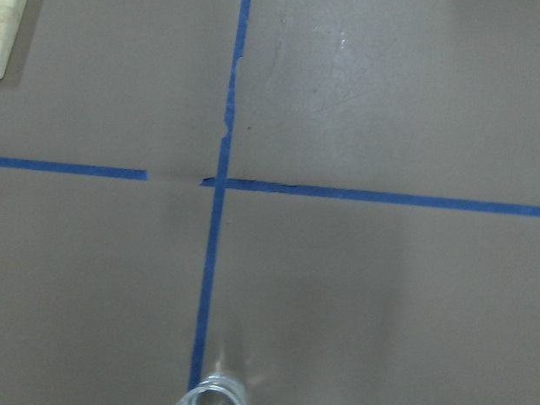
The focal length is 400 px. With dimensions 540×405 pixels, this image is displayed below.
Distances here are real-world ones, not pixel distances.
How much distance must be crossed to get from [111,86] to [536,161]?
1.379ft

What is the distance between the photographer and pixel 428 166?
1.236 feet

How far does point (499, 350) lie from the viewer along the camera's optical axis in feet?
1.124

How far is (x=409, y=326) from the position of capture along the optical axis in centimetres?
34.9

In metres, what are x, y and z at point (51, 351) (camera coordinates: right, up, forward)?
(-0.195, -0.134, 0.357)

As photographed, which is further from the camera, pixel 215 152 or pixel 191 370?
pixel 215 152

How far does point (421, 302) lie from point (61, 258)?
330 mm

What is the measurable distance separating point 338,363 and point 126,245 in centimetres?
21.9

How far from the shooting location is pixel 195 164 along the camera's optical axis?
386 mm

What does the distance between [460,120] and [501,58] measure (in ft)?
0.265

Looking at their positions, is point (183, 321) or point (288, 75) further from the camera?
point (288, 75)

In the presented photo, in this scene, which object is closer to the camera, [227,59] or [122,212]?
[122,212]

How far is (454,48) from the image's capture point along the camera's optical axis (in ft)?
1.310

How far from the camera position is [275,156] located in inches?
15.14

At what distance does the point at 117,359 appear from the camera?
35.4cm

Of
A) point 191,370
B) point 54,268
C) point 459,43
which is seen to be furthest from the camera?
point 459,43

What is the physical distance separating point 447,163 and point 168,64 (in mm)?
292

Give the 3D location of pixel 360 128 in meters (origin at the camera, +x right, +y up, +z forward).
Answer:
(0.088, 0.072, 0.387)

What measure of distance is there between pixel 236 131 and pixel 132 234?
13.9cm

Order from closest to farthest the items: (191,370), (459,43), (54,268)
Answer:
(191,370) → (54,268) → (459,43)

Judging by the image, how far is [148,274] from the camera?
0.367 m

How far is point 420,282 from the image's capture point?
35.6 centimetres

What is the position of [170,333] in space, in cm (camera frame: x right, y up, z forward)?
(-8.8, -11.7, 35.6)
